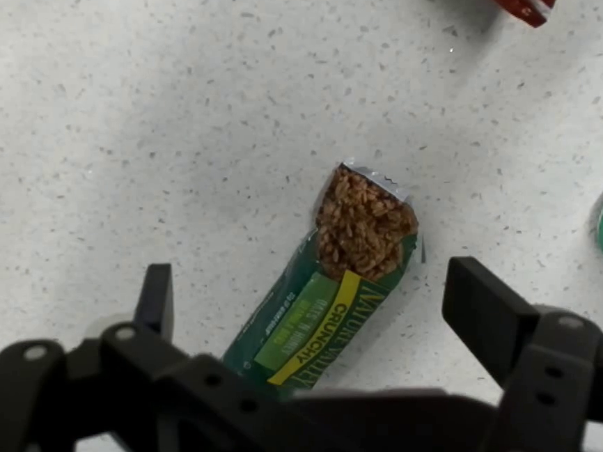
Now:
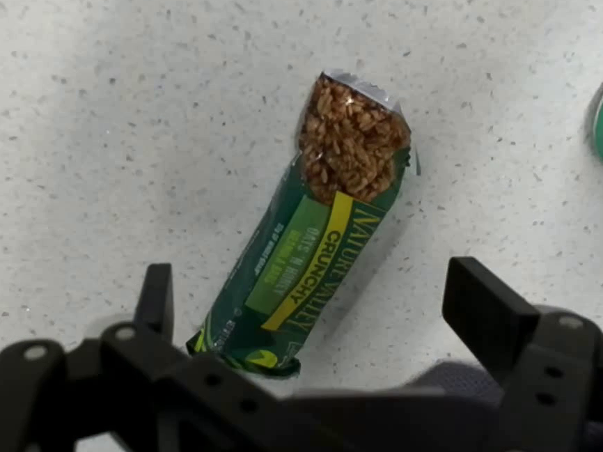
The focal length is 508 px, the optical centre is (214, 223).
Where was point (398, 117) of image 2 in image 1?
[409, 207]
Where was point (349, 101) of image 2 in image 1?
[364, 189]
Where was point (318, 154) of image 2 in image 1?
[332, 236]
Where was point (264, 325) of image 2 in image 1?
[270, 379]
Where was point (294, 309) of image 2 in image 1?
[299, 368]
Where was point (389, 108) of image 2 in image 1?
[401, 200]
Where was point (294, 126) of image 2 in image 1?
[313, 203]
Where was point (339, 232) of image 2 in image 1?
[345, 305]
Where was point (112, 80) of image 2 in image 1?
[152, 154]
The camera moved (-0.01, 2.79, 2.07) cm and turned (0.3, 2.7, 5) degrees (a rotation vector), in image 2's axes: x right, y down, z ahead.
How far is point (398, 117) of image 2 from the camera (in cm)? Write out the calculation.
In image 1: (409, 207)
Lens distortion: small
Corrected for the turn = (409, 207) rotated by (-0.3, -2.7, -5) degrees = (380, 194)
Disparity in y = 194 - 117 = 77 px
Pixels from centre = 194 - 223 = -29 px
Depth = (focal length × move down - pixels from centre × move ahead) / disparity = (508 × 2.79 - (-29) × 2.07) / 77 = (1417.32 - (-60.03)) / 77 = 1477.35 / 77 = 19.2 cm
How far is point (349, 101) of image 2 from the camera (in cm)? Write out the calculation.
In image 1: (364, 189)
Lens distortion: small
Corrected for the turn = (364, 189) rotated by (-0.3, -2.7, -5) degrees = (335, 180)
Disparity in y = 180 - 101 = 79 px
Pixels from centre = 180 - 223 = -43 px
Depth = (focal length × move down - pixels from centre × move ahead) / disparity = (508 × 2.79 - (-43) × 2.07) / 79 = (1417.32 - (-89.01)) / 79 = 1506.33 / 79 = 19.1 cm
